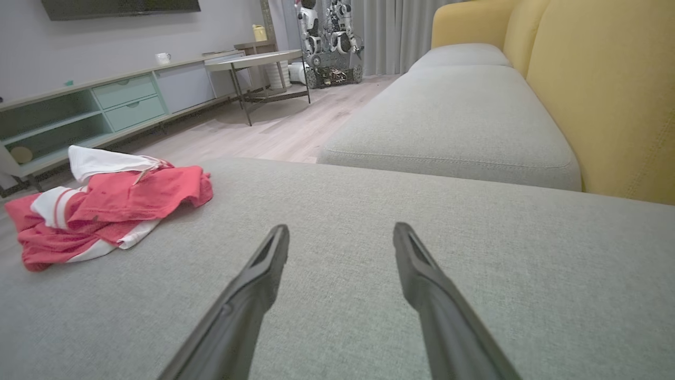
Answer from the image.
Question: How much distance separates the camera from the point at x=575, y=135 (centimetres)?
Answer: 54.9 cm

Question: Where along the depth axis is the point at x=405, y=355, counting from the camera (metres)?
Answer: 0.177 m

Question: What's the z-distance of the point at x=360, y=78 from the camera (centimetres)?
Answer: 316.2 cm

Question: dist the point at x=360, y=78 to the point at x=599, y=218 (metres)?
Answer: 3.318 m

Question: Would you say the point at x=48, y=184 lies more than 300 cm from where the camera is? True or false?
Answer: false

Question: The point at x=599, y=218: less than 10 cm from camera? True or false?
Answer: false

